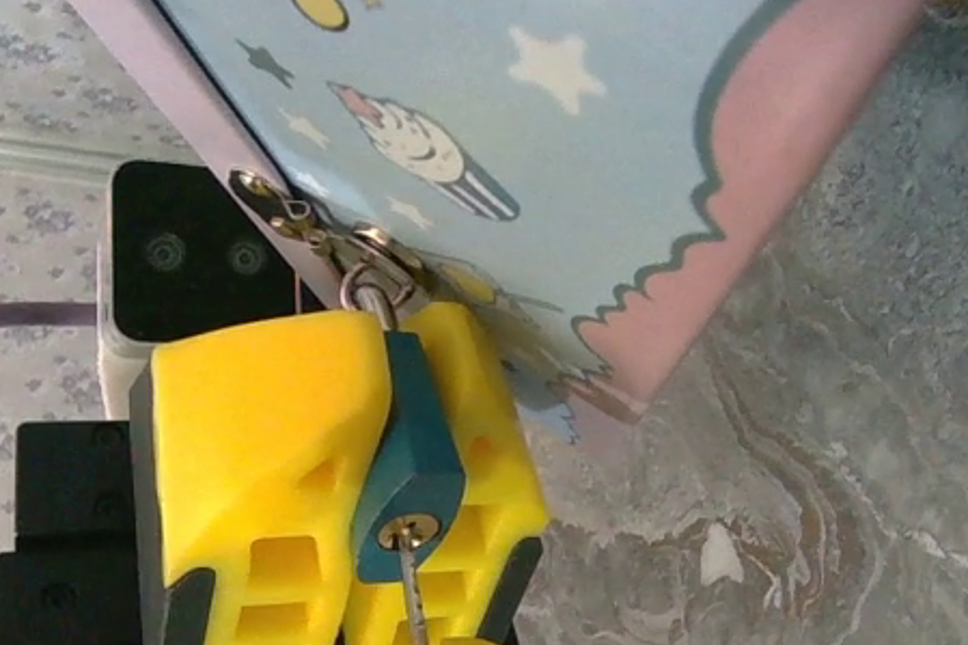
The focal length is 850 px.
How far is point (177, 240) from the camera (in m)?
0.17
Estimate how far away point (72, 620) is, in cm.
14.2
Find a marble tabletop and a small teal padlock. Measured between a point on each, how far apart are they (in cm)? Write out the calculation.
Marble tabletop: pixel (897, 564), depth ≈ 17.7 cm
Small teal padlock: pixel (419, 451), depth ≈ 9.3 cm
Gap across the image ≈ 10.6 cm
Depth gap = 17.7 - 9.3 = 8.4 cm
Total distance = sqrt(gap across the image^2 + depth gap^2) = sqrt(10.6^2 + 8.4^2) = 13.5 cm
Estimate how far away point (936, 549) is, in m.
0.17
